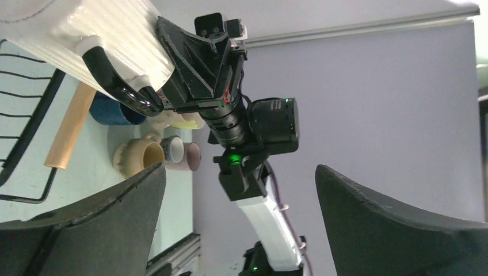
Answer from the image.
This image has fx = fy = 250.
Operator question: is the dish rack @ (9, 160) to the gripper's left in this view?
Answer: Yes.
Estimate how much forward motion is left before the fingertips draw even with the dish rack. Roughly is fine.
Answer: The dish rack is 59 millimeters ahead.
